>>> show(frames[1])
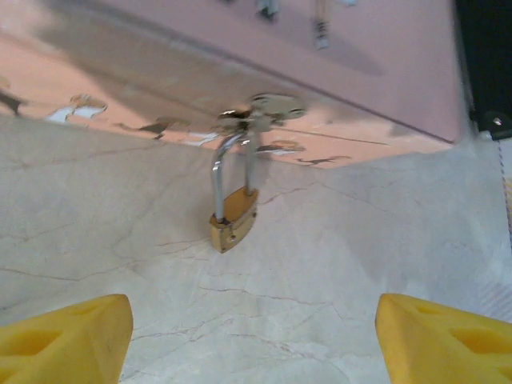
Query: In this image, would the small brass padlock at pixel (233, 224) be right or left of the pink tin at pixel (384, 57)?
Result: left
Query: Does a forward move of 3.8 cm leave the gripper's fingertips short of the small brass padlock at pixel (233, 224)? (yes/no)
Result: yes
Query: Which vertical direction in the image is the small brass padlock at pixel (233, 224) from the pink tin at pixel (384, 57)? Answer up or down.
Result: down
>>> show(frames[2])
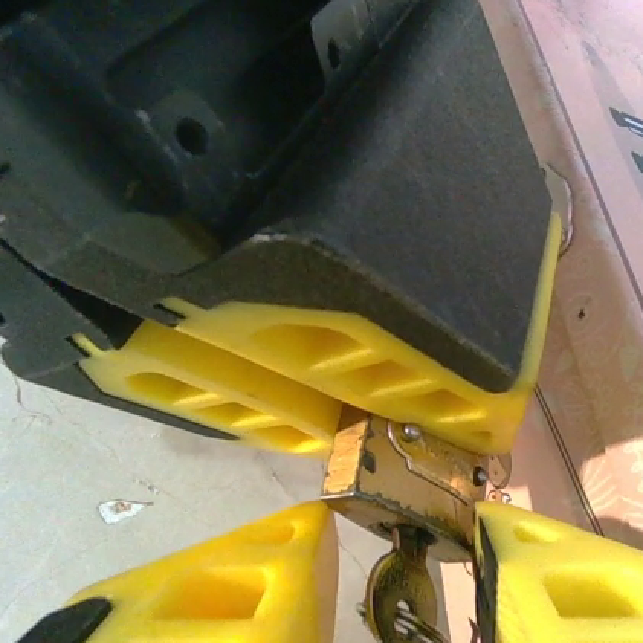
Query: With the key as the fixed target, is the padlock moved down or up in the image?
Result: down
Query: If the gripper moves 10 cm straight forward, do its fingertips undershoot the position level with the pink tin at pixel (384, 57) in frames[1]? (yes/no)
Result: no
